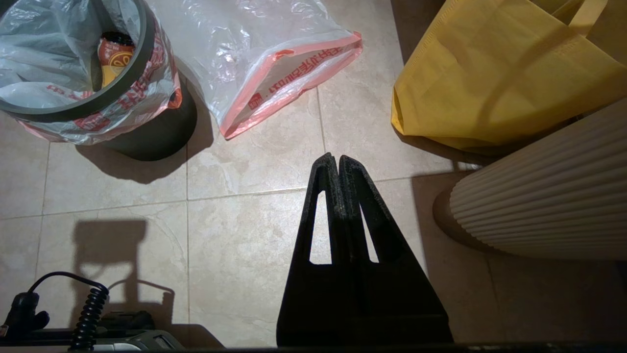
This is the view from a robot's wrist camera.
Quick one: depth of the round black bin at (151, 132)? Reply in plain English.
0.576 metres from the camera.
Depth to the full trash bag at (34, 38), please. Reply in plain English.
Around 0.485 metres.
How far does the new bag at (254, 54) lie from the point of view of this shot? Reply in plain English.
It's about 0.638 metres away.
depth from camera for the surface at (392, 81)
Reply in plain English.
It's about 0.735 metres away.
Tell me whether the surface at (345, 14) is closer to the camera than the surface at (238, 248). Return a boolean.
False
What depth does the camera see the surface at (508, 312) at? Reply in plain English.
0.625 metres.
